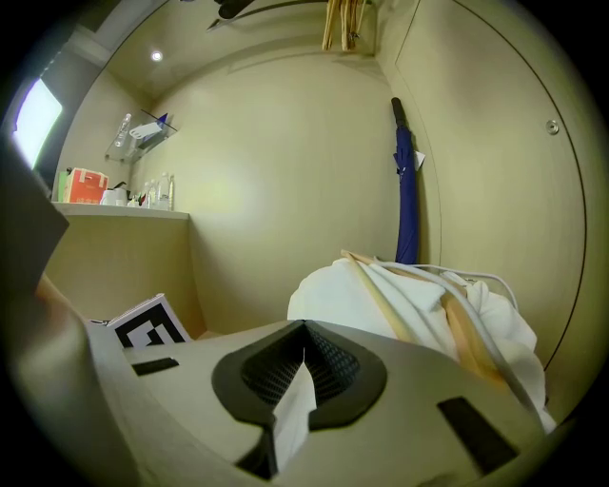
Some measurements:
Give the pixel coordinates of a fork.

Not in the image

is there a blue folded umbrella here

Yes

